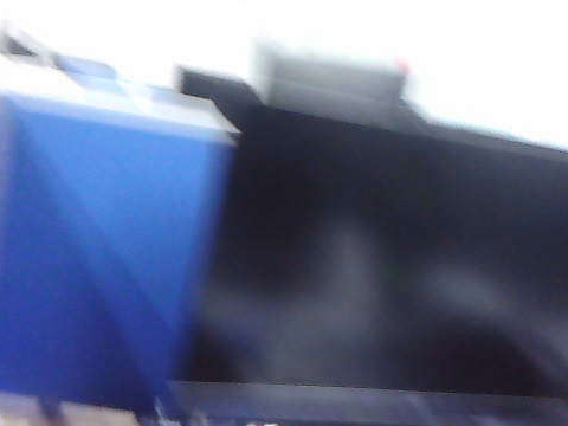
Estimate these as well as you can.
what depth is the surface at (110, 21) at
I need it in mm. Just the number.

2057

Let me know the depth of the monitor @ (434, 277). I need it in mm. Just the number.

617

please estimate depth for the surface at (233, 153)
I need it in mm. Just the number.

549

